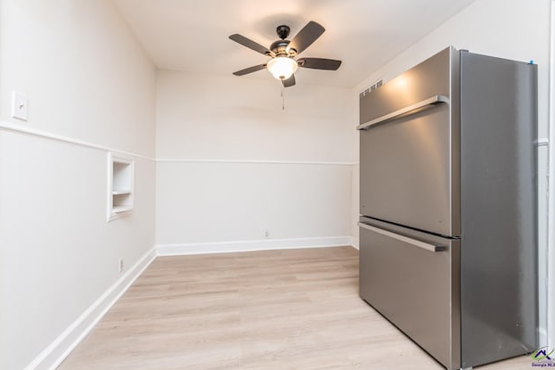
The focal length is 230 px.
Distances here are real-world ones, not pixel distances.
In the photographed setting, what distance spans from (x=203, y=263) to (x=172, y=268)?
0.35m

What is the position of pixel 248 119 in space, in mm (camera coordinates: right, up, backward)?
(-415, 948, -3309)

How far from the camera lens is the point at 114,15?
189 cm

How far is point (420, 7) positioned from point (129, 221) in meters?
3.20

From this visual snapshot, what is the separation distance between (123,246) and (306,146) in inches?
101

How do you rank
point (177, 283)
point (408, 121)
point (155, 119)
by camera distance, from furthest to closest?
point (155, 119), point (177, 283), point (408, 121)

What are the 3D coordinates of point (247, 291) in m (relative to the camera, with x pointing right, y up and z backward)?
(-0.28, -0.98, -2.13)

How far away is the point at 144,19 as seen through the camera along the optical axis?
206cm

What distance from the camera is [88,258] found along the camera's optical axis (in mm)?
1528

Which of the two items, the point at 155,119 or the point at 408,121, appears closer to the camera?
the point at 408,121

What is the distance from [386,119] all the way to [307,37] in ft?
3.07

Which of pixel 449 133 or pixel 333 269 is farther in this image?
pixel 333 269

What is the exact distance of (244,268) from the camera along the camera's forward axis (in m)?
2.66

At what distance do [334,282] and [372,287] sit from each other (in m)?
0.54

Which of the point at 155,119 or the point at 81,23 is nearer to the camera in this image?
the point at 81,23

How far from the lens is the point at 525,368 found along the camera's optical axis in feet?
4.21

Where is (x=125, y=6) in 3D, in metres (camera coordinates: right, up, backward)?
(-1.27, 1.49, -1.90)

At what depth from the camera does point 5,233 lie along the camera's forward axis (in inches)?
37.3

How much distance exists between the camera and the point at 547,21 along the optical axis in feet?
4.68

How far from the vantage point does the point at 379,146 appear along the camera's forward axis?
5.83 feet

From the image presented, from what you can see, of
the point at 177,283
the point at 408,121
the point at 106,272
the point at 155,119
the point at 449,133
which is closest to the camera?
the point at 449,133

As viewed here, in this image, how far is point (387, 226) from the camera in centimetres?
169

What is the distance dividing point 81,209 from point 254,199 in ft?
6.90
